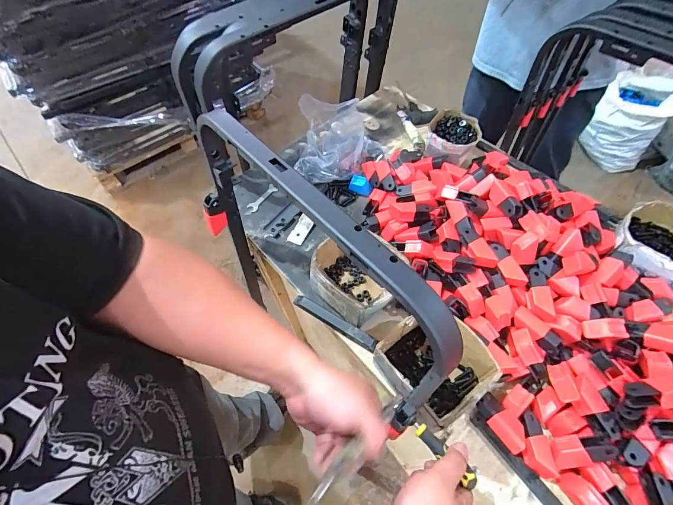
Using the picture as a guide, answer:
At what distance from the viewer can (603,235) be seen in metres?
0.656

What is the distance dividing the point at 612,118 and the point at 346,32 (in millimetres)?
1709

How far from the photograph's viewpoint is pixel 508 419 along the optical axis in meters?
0.521

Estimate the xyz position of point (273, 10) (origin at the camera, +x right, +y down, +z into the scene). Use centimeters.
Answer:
(-11.6, -44.4, 62.7)

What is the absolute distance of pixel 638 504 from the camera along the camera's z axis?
46.7cm

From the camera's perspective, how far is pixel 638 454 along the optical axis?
1.549ft

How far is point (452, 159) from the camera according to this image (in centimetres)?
79.3

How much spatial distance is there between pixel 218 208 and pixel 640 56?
75.8cm

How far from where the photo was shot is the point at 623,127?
1.818 metres

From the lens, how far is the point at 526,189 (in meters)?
0.659

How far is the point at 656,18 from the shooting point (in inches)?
24.07

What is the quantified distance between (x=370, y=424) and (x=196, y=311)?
0.214m

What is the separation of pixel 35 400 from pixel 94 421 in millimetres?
70

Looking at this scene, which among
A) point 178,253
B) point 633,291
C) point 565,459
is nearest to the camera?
point 178,253

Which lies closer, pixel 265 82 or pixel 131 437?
pixel 131 437

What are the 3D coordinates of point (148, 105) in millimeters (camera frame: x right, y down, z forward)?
(-952, -747, 1737)

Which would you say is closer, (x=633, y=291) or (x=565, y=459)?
(x=565, y=459)

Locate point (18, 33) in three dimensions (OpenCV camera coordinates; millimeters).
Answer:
(-1302, -895, 1399)

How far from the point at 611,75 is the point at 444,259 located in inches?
34.28

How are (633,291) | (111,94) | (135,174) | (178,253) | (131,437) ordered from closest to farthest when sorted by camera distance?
(131,437) → (178,253) → (633,291) → (111,94) → (135,174)

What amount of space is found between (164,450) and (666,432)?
64.2 centimetres

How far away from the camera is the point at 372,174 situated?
78.2cm

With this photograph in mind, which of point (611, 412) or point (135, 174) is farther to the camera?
point (135, 174)
